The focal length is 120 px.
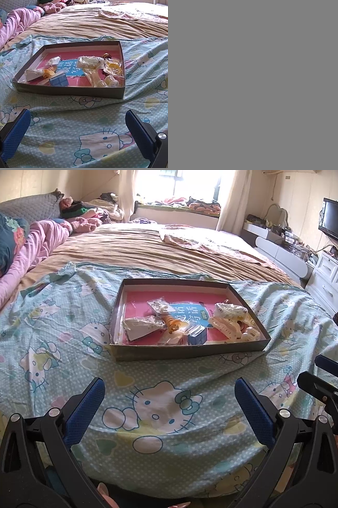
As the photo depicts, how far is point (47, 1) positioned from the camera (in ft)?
5.541

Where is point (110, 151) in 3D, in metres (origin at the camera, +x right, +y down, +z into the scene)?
(0.045, 0.112, 0.170)

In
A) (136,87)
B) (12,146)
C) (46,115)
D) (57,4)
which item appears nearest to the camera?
(12,146)

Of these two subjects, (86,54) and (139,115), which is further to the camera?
(86,54)

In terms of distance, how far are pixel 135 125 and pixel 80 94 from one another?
0.177 meters

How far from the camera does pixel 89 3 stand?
2087 millimetres

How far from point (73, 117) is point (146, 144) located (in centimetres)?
18.1

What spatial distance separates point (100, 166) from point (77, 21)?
862 mm

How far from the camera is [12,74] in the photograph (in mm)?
398

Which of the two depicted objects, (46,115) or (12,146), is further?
(46,115)

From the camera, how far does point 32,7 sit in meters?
1.121

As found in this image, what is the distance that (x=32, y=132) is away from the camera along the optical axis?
0.215 meters

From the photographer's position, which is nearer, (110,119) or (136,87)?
(110,119)

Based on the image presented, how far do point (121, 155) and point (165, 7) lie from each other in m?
1.667

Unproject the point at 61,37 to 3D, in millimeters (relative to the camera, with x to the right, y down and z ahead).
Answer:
(-118, -245, 578)

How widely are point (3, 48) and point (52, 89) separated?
2.421 feet

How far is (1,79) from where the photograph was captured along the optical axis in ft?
1.253

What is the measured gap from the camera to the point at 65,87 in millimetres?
253

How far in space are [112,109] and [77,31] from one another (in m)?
0.534

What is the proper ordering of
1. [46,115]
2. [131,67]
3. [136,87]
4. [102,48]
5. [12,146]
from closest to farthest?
[12,146]
[46,115]
[136,87]
[131,67]
[102,48]

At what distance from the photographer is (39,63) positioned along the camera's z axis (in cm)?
41.7

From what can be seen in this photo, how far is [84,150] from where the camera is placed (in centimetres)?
18.1

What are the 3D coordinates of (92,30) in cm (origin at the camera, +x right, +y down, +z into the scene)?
(4.9, -29.3, 60.6)
